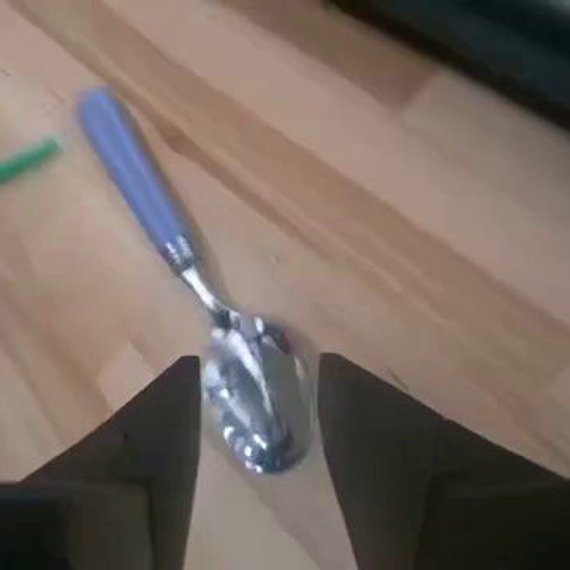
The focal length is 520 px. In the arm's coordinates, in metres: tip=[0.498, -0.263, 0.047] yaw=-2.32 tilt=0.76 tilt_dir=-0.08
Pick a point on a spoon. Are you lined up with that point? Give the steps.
Spoon: at (243, 388)
Spot straight below the gripper: (333, 382)
Offset right in the image ≈ -0.025 m
Offset up in the image ≈ -0.001 m
Image right, in the arm's axes = (cos(yaw), sin(yaw)) = (cos(-2.32), sin(-2.32)) = (-0.681, -0.732)
Image up, in the arm's axes = (-sin(yaw), cos(yaw)) = (0.732, -0.681)
Move = offset right × image right + offset up × image up = -0.025 × (-0.681, -0.732) + (-0.001) × (0.732, -0.681) = (0.016, 0.019) m
Target = tip + move = (0.498, -0.263) + (0.016, 0.019) = (0.514, -0.244) m
Length of the move = √(0.016² + 0.019²) = 0.025 m
Lined up (within 0.02 m)? 0.025 ≥ 0.02, so no
